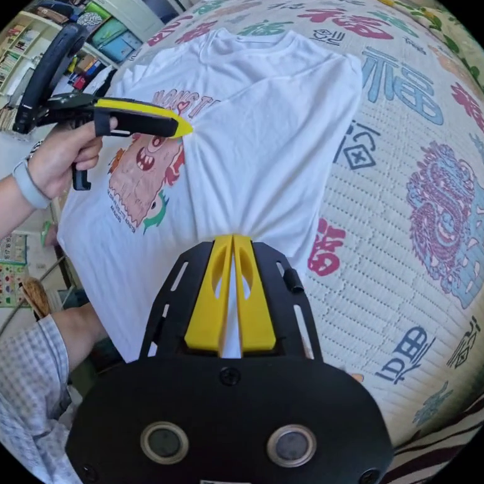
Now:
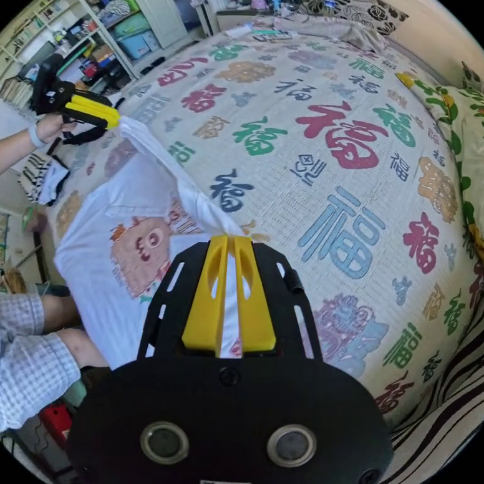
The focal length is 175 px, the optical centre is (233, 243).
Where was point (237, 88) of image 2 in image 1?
[229, 16]
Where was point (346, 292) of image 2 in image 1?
[437, 137]
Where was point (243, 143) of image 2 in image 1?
[250, 35]
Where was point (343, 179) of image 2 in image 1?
[369, 42]
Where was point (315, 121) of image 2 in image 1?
[317, 16]
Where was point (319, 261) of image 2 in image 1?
[390, 100]
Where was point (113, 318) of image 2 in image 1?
[116, 269]
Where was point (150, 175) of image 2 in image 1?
[152, 93]
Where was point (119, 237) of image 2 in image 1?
[120, 162]
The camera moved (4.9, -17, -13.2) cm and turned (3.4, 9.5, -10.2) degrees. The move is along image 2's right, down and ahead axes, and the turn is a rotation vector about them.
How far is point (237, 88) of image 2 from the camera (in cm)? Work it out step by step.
Same point in image 1: (229, 16)
Lens distortion: too large to triangulate
Depth by eye ~ 40.8 cm
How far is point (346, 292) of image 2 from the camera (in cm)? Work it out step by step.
Same point in image 1: (437, 137)
Lens distortion: too large to triangulate
Depth by eye ~ 27.7 cm
